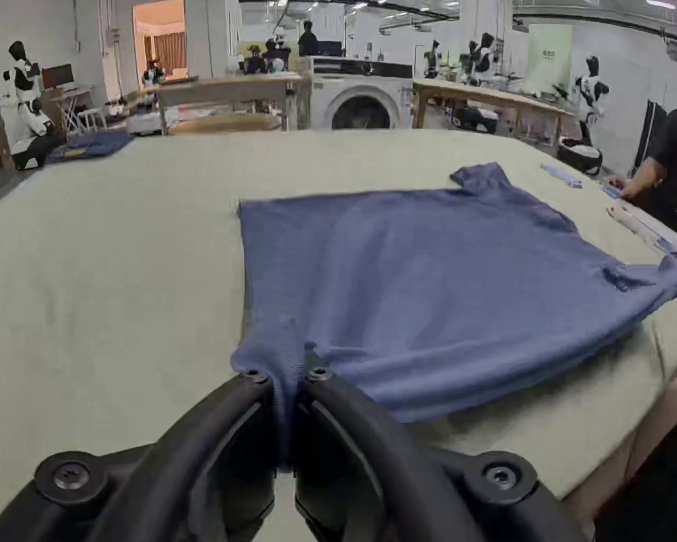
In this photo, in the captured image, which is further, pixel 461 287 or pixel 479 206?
pixel 479 206

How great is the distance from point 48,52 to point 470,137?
610.0cm

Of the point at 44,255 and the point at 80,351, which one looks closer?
the point at 80,351

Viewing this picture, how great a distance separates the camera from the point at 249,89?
1301 millimetres

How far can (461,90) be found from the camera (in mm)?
1528

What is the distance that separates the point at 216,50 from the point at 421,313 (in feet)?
21.080

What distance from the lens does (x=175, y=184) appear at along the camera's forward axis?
541 millimetres

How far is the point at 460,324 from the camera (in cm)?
31.0

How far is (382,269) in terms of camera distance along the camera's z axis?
1.224ft

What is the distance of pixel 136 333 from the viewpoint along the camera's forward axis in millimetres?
259

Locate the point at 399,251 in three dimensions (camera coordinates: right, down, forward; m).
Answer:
(0.084, -0.025, 0.406)

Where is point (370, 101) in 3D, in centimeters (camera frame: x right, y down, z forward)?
(20.4, -90.5, 145.7)

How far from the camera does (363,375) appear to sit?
0.193 metres

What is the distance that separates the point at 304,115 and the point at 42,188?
134.3cm

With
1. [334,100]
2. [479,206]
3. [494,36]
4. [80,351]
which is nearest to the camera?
[80,351]

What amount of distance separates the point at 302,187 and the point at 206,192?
7.49 inches

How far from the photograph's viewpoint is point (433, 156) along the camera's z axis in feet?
2.718

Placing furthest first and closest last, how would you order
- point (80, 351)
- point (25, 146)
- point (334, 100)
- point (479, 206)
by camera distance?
point (25, 146)
point (334, 100)
point (479, 206)
point (80, 351)

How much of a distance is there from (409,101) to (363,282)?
1.531m

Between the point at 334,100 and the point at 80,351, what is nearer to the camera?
the point at 80,351

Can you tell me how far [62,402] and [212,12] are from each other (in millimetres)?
6600

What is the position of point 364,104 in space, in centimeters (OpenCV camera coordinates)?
(17.3, -88.8, 146.2)

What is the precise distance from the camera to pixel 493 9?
425.8 cm
